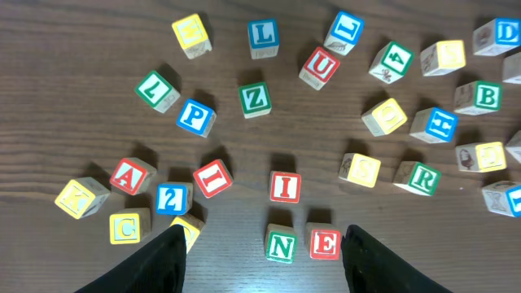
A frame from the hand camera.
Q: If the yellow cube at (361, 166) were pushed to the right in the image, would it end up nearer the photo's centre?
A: No
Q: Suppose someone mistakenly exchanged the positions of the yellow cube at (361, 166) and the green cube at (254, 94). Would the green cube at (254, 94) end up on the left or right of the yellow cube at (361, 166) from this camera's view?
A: Right
